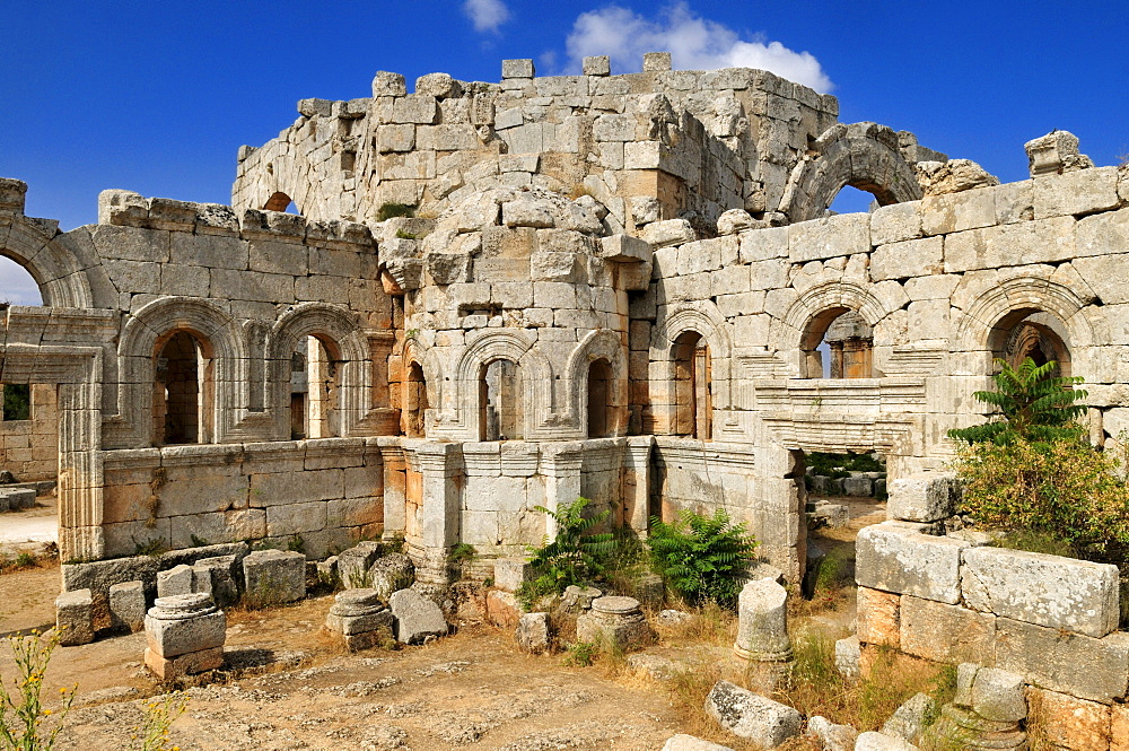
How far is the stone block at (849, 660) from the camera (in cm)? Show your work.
Opposite edges: (849, 636), (849, 680)
Real size ≈ 36.9 cm
Apparent size = 680 − 636 = 44 px
Focal length ≈ 790 px
Depth = focal length × real size / apparent size = 790 × 36.9 / 44 = 662.5 cm
